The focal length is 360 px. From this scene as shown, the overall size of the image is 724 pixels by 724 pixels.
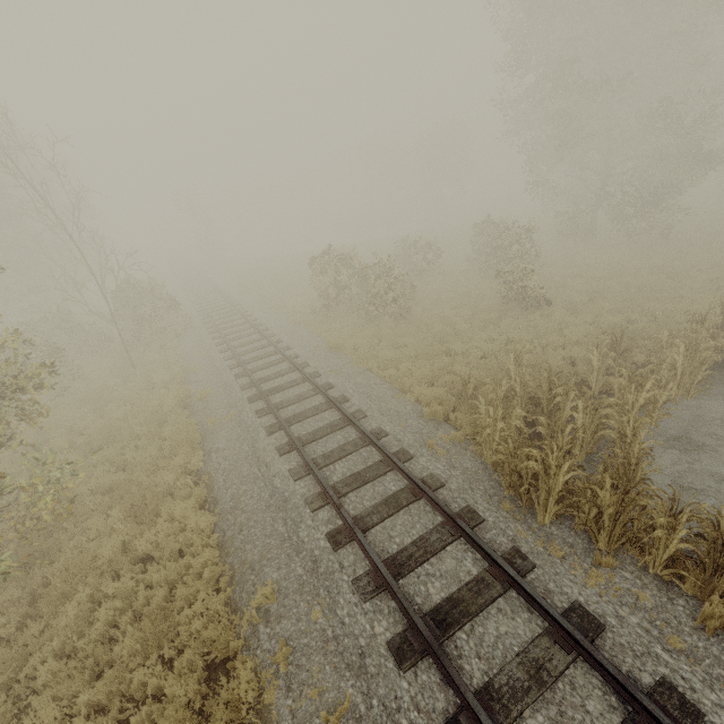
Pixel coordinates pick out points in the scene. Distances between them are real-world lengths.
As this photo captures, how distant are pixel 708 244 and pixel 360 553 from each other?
25348 millimetres

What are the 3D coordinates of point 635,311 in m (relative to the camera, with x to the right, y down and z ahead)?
(9.96, -1.83, 13.20)

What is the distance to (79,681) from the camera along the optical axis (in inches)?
219

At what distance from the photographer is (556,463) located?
19.4ft

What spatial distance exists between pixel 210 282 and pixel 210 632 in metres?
28.9

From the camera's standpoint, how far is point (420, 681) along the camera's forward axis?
4.53 meters

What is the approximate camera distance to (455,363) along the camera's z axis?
462 inches

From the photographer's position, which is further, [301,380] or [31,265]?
[31,265]

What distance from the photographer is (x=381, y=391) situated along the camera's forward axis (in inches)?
437

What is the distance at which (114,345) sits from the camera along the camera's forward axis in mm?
19359

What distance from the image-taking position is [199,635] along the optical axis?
19.9ft

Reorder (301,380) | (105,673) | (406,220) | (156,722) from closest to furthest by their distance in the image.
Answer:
1. (156,722)
2. (105,673)
3. (301,380)
4. (406,220)

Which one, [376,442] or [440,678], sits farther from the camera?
[376,442]

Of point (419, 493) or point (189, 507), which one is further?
point (189, 507)

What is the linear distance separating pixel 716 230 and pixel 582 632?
27.0 metres

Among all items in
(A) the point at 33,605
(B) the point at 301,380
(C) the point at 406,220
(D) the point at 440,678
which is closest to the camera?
(D) the point at 440,678

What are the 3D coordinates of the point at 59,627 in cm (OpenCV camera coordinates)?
(-517, 453, 618)

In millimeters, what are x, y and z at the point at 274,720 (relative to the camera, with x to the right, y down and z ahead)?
(-1118, 4567, 4617)

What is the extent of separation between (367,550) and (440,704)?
6.94 ft

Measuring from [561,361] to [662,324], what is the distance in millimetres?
4558

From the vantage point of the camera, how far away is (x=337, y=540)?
6445 mm
